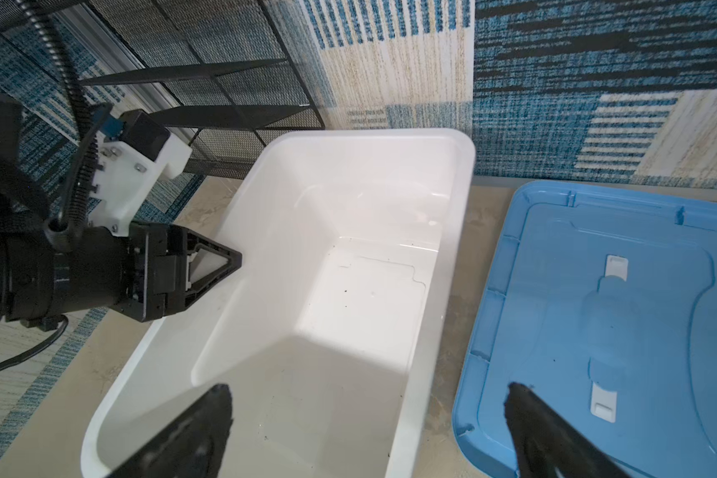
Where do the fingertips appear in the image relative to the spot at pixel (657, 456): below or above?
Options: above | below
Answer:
above
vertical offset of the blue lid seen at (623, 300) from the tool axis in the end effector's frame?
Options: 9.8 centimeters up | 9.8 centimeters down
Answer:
9.8 centimeters down
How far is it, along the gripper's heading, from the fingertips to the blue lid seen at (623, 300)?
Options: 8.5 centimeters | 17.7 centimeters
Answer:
17.7 centimeters
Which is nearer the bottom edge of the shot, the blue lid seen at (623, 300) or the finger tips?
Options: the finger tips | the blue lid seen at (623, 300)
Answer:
the finger tips
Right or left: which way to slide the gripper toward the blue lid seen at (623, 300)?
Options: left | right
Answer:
right
